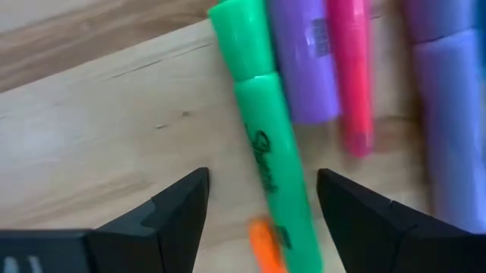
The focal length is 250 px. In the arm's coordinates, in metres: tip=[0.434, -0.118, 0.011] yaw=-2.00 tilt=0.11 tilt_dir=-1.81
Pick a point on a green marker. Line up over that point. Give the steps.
Green marker: pixel (261, 130)
Where the gripper would land: (267, 181)
Offset right in the image ≈ -0.005 m
Offset up in the image ≈ 0.028 m
Image right, in the arm's axes = (cos(yaw), sin(yaw)) = (cos(-2.00), sin(-2.00)) = (-0.416, -0.909)
Image up, in the arm's axes = (-sin(yaw), cos(yaw)) = (0.909, -0.416)
Move = offset right × image right + offset up × image up = -0.005 × (-0.416, -0.909) + 0.028 × (0.909, -0.416) = (0.028, -0.007) m
New position = tip + move = (0.434, -0.118) + (0.028, -0.007) = (0.462, -0.125) m
Length of the move = √(0.028² + (-0.007)²) = 0.029 m
Lined up to begin with (within 0.02 m)? 0.029 ≥ 0.02, so no
